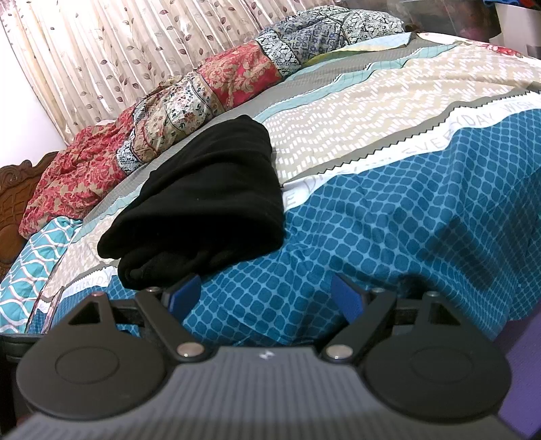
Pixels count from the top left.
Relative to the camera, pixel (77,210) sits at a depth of 822 mm.
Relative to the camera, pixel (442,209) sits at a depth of 148 mm.
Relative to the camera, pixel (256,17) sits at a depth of 1073 mm.
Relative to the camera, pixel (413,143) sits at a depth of 215 mm.
